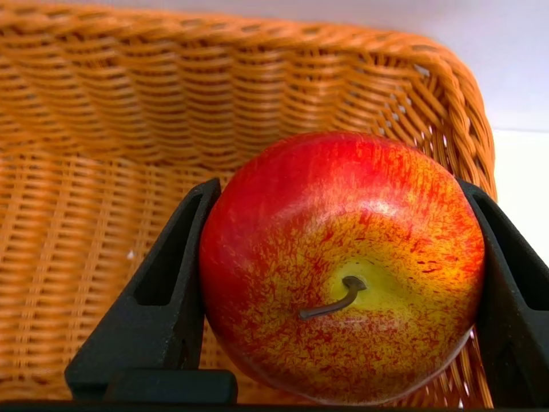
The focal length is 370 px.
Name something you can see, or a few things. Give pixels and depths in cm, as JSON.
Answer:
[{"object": "red apple", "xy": [340, 264], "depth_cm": 7.8}]

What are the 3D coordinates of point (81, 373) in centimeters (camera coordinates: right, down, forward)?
(-3.2, 2.8, 6.3)

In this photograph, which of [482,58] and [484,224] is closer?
[484,224]

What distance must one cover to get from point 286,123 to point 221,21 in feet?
0.186

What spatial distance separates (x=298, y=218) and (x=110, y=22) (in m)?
0.129

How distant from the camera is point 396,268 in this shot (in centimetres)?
7.8

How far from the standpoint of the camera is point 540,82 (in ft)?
0.617

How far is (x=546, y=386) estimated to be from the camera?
0.059 metres

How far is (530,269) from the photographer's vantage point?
0.262ft

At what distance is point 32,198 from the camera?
0.212 m

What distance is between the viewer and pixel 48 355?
190 mm

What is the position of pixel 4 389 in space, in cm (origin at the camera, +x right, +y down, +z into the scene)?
(-12.8, 8.8, 18.5)

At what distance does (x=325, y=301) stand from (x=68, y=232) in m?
0.177

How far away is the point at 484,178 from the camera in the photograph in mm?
137

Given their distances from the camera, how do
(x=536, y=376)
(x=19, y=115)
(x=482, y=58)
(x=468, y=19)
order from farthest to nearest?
(x=19, y=115)
(x=482, y=58)
(x=468, y=19)
(x=536, y=376)

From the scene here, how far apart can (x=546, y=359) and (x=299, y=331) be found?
46mm

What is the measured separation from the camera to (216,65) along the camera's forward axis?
0.537 ft

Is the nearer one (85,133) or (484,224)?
(484,224)
